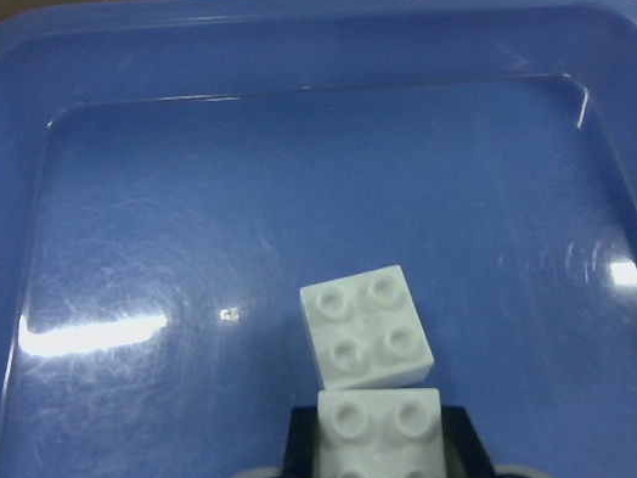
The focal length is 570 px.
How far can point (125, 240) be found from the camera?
20.0 cm

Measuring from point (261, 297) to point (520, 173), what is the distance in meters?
0.108

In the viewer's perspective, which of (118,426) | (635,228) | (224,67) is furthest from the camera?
(224,67)

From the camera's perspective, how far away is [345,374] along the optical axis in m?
0.157

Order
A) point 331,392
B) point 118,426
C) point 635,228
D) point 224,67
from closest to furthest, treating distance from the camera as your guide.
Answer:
point 331,392 < point 118,426 < point 635,228 < point 224,67

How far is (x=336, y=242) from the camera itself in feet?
0.655

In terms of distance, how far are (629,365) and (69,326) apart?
180mm

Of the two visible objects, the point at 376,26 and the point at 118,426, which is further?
the point at 376,26

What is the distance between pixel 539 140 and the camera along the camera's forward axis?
8.68 inches

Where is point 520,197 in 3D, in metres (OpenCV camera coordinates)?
(0.075, -0.015, 0.208)

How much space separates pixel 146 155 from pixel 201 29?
5.1 centimetres

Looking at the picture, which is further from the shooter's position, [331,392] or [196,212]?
[196,212]

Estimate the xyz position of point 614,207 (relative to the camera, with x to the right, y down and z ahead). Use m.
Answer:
(0.109, -0.012, 0.206)

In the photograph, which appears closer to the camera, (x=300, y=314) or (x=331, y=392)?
(x=331, y=392)

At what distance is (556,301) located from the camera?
188mm

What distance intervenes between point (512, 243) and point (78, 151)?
0.542 ft

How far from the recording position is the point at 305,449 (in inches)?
5.25

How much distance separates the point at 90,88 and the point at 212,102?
0.153ft

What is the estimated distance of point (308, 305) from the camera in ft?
0.547

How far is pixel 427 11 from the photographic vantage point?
21.3 cm

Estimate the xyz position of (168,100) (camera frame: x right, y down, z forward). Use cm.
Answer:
(-6.1, -5.6, 23.0)

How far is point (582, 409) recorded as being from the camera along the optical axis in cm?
17.2

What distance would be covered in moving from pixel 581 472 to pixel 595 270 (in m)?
0.068
